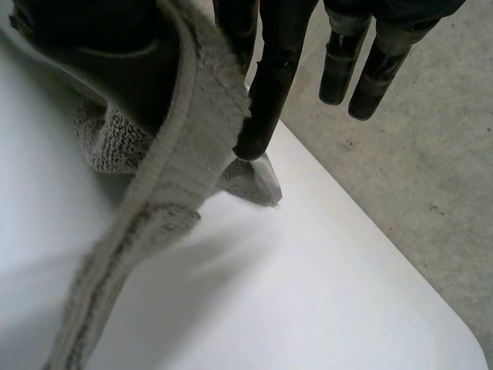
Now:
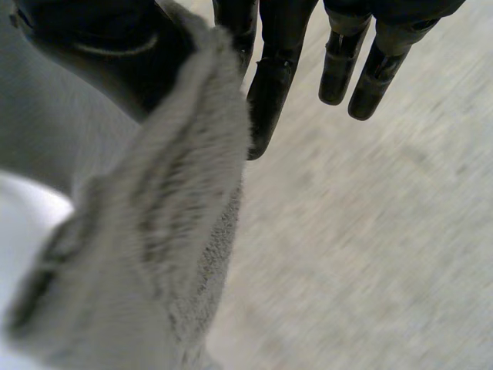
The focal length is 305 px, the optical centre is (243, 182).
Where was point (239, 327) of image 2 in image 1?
[411, 171]
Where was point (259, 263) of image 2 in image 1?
[432, 109]
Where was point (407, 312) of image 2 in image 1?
out of view
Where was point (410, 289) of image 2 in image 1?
out of view
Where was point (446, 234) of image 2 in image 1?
out of view
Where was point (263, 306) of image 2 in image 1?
[438, 149]
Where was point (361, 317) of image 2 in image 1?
out of view
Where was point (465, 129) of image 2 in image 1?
out of view
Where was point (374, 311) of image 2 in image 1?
out of view
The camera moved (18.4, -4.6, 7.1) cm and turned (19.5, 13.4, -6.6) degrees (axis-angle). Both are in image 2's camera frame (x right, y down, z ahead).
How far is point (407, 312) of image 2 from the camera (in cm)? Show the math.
Same point in image 1: out of view, so can't triangulate
Estimated depth ≈ 48.0 cm
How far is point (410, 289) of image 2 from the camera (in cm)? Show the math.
Same point in image 1: out of view, so can't triangulate
Estimated depth ≈ 48.6 cm
